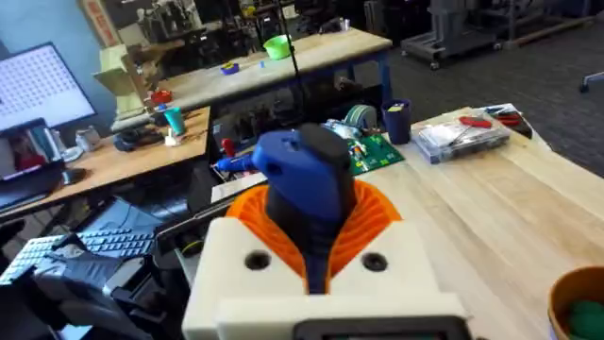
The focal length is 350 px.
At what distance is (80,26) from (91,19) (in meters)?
0.101

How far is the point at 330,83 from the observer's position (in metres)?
2.510

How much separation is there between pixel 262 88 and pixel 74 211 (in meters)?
1.741

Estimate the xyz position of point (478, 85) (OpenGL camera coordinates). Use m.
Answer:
(1.555, 0.717, -3.103)

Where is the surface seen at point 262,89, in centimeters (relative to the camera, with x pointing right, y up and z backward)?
(-25.5, 44.7, -203.5)

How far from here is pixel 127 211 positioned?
36.83 inches

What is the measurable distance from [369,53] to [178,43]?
2539mm

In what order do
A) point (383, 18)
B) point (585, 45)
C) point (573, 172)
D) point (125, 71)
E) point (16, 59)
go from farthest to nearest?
point (383, 18)
point (585, 45)
point (125, 71)
point (16, 59)
point (573, 172)

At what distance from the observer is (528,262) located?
1.851ft

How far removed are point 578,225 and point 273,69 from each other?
185.3cm

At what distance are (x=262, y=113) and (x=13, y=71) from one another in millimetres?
1344

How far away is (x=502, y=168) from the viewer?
788 millimetres

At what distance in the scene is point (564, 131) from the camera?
2259 millimetres

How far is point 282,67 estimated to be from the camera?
7.102 feet

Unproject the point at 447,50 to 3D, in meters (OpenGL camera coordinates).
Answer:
(1.525, 1.234, -3.711)

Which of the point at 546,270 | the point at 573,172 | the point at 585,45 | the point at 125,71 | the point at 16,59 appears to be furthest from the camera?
the point at 585,45

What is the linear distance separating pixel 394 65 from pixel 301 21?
120.1 cm

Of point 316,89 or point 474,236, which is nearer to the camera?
point 474,236

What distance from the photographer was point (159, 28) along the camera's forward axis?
391.9 centimetres

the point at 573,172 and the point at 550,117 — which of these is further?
the point at 550,117

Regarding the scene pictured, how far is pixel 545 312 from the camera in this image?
1.603 feet

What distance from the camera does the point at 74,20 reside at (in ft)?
8.312
